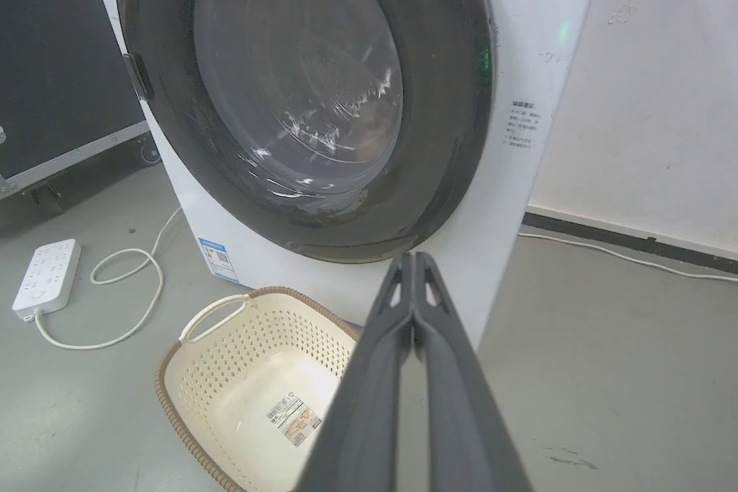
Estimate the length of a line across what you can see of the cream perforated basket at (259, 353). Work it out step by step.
Actual size ~ 27.5 cm
Endpoints: (207, 470), (288, 289)
Apparent size = sqrt((288 - 207)**2 + (470 - 289)**2) = 198 px
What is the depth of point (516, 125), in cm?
34.2
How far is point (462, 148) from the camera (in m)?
0.327
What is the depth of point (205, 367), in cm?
53.5
